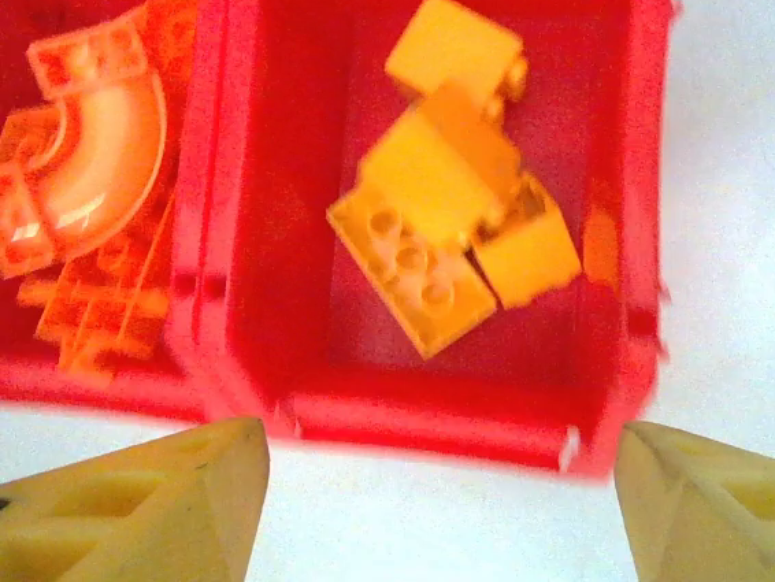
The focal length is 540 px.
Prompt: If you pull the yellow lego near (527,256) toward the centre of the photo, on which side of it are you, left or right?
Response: Left

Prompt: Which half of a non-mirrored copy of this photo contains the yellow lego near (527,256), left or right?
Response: Right

